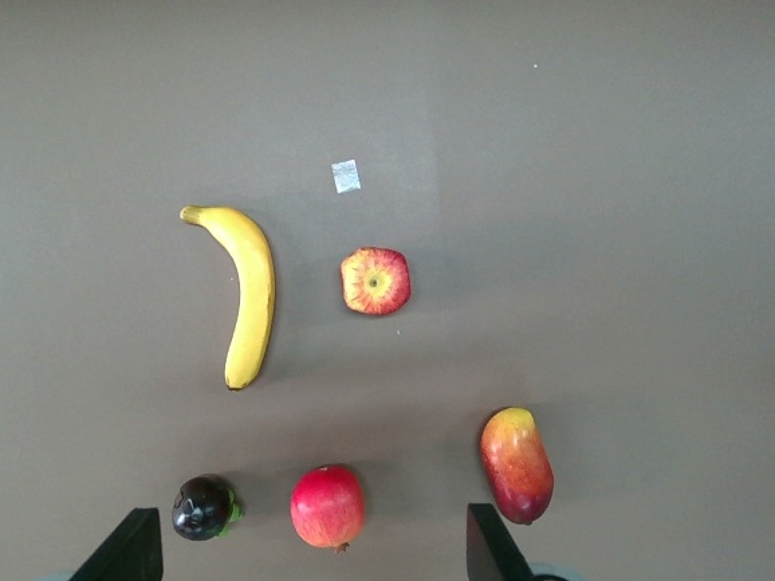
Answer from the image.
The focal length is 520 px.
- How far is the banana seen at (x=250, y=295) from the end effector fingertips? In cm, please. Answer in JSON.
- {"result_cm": 36.4}
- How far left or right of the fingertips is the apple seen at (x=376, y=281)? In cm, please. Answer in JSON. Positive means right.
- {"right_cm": 3.3}
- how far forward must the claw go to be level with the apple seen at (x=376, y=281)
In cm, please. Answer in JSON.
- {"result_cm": 31.8}
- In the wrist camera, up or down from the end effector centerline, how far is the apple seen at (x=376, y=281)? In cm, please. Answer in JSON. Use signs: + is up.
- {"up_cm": 7.1}
